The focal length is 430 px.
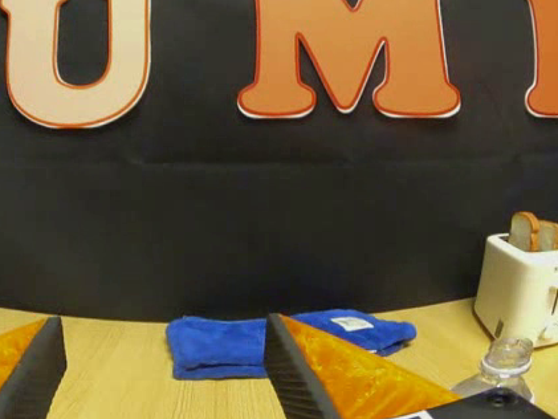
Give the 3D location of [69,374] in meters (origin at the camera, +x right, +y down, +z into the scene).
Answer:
(-0.275, 0.283, 0.516)

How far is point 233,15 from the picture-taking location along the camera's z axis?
62.7 cm

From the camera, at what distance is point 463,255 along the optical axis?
71.1 centimetres

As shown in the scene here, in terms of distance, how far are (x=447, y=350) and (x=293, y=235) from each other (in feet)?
1.098

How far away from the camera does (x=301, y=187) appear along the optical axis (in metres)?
0.684

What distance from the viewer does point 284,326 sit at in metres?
0.149

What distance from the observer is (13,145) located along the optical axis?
2.140 feet

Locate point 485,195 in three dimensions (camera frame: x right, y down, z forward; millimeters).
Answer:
(356, -12, 665)

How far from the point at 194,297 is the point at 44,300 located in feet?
0.956

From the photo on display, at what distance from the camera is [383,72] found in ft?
2.105

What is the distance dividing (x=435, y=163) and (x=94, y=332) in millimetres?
658

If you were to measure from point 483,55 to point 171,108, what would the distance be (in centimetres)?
54.5

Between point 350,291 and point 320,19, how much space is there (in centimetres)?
51.8

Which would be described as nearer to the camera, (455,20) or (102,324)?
(455,20)

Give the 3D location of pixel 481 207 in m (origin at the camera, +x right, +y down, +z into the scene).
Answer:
(0.351, 0.010, 0.672)

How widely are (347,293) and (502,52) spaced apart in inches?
21.05

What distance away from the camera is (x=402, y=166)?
679 mm

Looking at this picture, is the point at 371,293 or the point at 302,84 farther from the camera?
the point at 371,293

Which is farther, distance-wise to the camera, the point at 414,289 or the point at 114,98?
the point at 414,289

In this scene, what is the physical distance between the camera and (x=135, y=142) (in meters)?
0.661

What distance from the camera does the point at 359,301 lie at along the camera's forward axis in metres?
0.741
